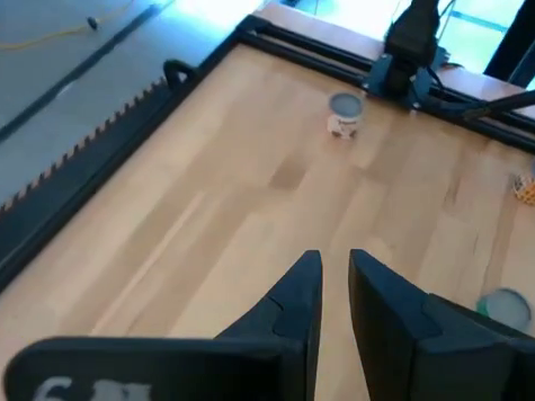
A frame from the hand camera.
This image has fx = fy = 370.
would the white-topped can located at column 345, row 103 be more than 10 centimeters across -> no
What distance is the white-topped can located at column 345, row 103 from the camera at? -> around 66 centimeters
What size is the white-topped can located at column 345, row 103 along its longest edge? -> around 8 centimeters
